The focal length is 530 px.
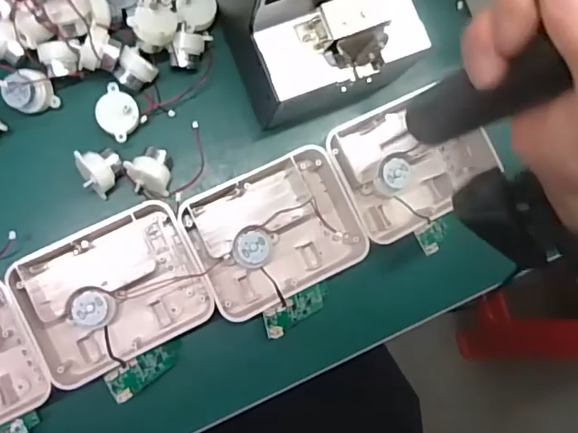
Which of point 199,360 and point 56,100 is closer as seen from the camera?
point 56,100

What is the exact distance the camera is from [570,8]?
17.3 cm

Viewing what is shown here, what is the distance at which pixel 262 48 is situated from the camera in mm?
376

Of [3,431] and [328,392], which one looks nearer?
[3,431]

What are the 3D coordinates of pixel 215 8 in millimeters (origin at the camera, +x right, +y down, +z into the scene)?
(-60, -169, 432)

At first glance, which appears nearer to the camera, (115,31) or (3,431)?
(3,431)

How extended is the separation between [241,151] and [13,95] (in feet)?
0.594

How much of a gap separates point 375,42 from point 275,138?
12.1 cm

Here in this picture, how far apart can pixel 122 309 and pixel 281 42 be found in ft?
0.782

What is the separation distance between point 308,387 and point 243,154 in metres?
0.230

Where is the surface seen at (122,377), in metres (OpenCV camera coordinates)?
(-0.120, 0.116, 0.381)

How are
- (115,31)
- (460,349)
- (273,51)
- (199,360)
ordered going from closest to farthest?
(273,51), (115,31), (199,360), (460,349)

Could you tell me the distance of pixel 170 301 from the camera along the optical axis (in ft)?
1.381

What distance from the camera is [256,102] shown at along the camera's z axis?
45.5 cm

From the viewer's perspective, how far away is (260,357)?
49.6cm

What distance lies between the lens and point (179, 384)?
457 mm

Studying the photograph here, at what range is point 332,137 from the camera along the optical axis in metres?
0.419

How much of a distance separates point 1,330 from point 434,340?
104.4 cm

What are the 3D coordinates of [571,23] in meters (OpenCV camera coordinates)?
(0.089, -0.061, 0.173)

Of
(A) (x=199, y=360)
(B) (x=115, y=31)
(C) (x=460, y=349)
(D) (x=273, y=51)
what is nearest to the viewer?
(D) (x=273, y=51)

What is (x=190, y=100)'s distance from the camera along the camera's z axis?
440mm

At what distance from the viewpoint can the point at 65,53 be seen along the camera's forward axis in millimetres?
404

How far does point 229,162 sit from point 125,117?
0.093 meters
